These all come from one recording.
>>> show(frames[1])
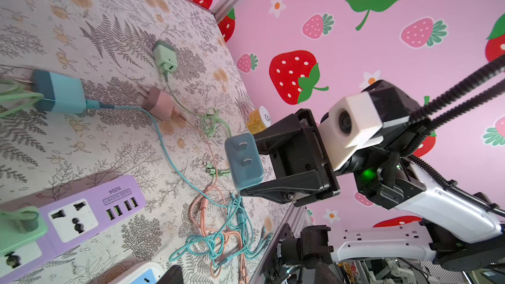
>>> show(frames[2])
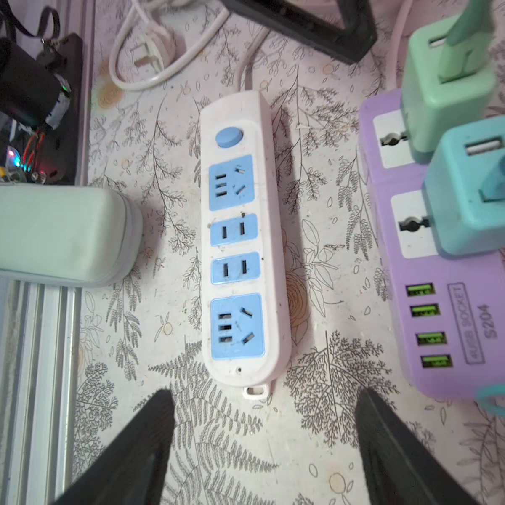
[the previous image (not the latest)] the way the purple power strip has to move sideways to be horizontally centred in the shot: right.
